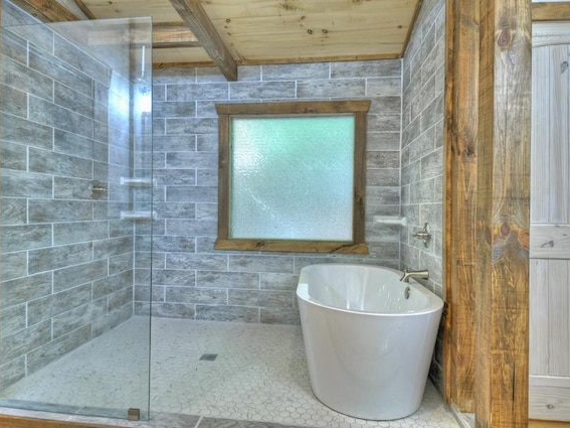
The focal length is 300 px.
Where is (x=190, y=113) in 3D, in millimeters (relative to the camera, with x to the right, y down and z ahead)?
(-871, -924, 2749)

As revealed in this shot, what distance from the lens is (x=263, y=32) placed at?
2296 mm

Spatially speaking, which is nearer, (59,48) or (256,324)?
(59,48)

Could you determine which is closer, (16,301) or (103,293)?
(16,301)

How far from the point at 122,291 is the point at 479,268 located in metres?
2.16

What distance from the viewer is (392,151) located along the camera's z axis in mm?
2594

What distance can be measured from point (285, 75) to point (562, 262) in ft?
7.62

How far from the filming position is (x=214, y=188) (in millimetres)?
2730

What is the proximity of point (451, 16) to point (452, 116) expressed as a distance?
498 millimetres

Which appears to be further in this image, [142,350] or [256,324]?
[256,324]

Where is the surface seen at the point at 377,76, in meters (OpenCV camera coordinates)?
(0.79, -1.18, 2.60)

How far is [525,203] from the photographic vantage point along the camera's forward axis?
3.29ft

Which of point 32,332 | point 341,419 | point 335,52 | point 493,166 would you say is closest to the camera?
point 493,166

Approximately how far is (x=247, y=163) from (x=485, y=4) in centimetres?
197

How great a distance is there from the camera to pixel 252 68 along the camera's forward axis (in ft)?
8.90

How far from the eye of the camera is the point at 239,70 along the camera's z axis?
272 cm

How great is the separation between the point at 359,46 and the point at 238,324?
2.56 metres

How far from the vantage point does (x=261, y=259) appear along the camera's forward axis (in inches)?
106

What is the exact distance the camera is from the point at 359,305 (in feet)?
7.69

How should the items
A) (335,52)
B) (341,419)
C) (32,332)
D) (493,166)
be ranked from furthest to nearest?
(335,52), (32,332), (341,419), (493,166)

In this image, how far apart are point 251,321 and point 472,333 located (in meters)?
1.77

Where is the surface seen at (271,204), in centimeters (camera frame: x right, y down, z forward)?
(-12, -8, 269)

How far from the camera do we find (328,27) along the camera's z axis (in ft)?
7.35
